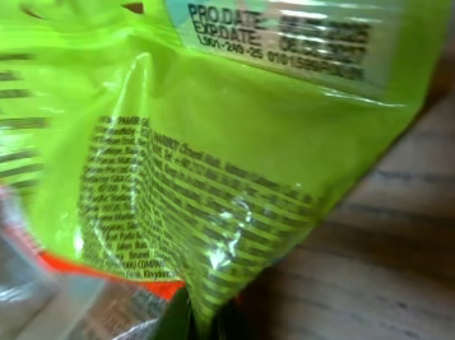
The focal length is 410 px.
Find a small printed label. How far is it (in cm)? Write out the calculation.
Pixel: (310, 33)
Endpoints: (175, 25), (393, 46)
Span in pixels = sqrt((393 - 175)^2 + (46 - 25)^2) = 219 px
Physical span: about 6.2 cm
Distance from the camera = focal length * physical span / span in pixels = 410 * 6.2 / 219 = 11.6 cm
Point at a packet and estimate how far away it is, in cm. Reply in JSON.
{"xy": [171, 79], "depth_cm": 12.9}
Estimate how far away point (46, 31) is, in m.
0.15
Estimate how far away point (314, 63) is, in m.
0.11
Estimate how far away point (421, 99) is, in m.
0.10
